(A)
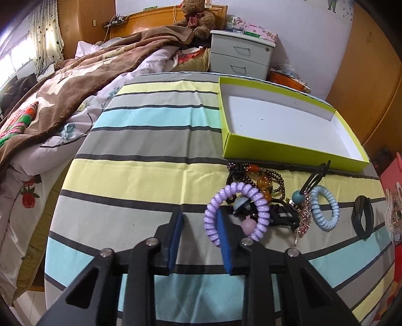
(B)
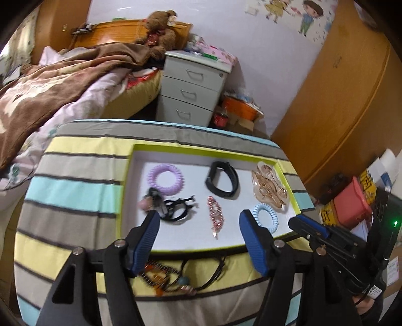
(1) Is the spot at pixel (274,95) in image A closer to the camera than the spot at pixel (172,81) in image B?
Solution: yes
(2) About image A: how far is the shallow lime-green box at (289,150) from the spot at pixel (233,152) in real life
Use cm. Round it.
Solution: 6
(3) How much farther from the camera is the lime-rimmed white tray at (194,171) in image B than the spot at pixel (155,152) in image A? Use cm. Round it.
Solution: 9
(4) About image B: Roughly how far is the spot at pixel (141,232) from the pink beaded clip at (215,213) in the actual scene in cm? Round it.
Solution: 14
